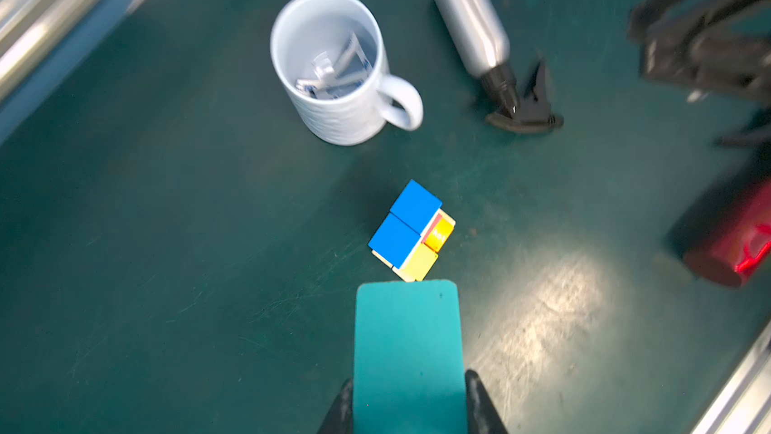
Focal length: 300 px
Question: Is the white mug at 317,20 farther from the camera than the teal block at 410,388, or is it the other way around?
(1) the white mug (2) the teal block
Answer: 1

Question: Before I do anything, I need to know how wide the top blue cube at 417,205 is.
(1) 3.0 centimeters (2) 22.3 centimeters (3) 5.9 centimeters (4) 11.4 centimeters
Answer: 1

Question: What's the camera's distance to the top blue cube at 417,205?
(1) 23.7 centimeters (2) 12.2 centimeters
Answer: 1

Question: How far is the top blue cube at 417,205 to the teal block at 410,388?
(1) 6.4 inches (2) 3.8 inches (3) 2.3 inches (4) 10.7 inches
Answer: 1

